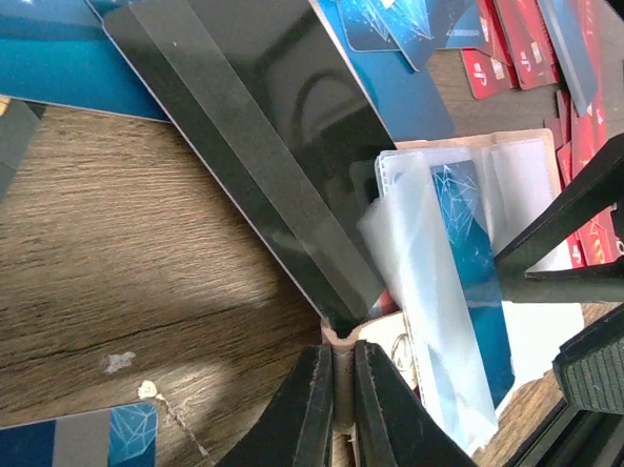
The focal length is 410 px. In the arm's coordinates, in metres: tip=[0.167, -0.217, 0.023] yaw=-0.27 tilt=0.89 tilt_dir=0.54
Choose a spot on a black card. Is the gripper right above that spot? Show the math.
Black card: pixel (254, 82)
Going straight down, the gripper lands at: (343, 368)
Error right in the image ≈ -0.022 m
Error up in the image ≈ 0.065 m
Image right, in the arm's axes = (cos(yaw), sin(yaw)) = (cos(-0.27), sin(-0.27)) = (0.964, -0.267)
Image up, in the arm's axes = (-sin(yaw), cos(yaw)) = (0.267, 0.964)
Move = error right · image right + error up · image up = -0.022 · (0.964, -0.267) + 0.065 · (0.267, 0.964) = (-0.004, 0.069) m
Goal = tip + move = (0.167, -0.217) + (-0.004, 0.069) = (0.163, -0.148) m
Distance to move = √((-0.004)² + 0.069²) = 0.069 m
Lined up (within 0.02 m)? 0.069 ≥ 0.02, so no
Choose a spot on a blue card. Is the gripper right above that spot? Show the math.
Blue card: pixel (113, 438)
Going straight down, the gripper lands at: (343, 368)
Error right in the image ≈ -0.044 m
Error up in the image ≈ -0.010 m
Image right, in the arm's axes = (cos(yaw), sin(yaw)) = (cos(-0.27), sin(-0.27)) = (0.964, -0.267)
Image up, in the arm's axes = (-sin(yaw), cos(yaw)) = (0.267, 0.964)
Move = error right · image right + error up · image up = -0.044 · (0.964, -0.267) + (-0.010) · (0.267, 0.964) = (-0.045, 0.002) m
Goal = tip + move = (0.167, -0.217) + (-0.045, 0.002) = (0.122, -0.215) m
Distance to move = √((-0.045)² + 0.002²) = 0.045 m
Lined up (within 0.02 m)? 0.045 ≥ 0.02, so no
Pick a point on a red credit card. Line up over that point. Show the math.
Red credit card: pixel (531, 51)
Going straight down, the gripper lands at: (343, 368)
Error right in the image ≈ 0.137 m
Error up in the image ≈ 0.138 m
Image right, in the arm's axes = (cos(yaw), sin(yaw)) = (cos(-0.27), sin(-0.27)) = (0.964, -0.267)
Image up, in the arm's axes = (-sin(yaw), cos(yaw)) = (0.267, 0.964)
Move = error right · image right + error up · image up = 0.137 · (0.964, -0.267) + 0.138 · (0.267, 0.964) = (0.169, 0.096) m
Goal = tip + move = (0.167, -0.217) + (0.169, 0.096) = (0.336, -0.121) m
Distance to move = √(0.169² + 0.096²) = 0.194 m
Lined up before moving (within 0.02 m)? 0.194 ≥ 0.02, so no
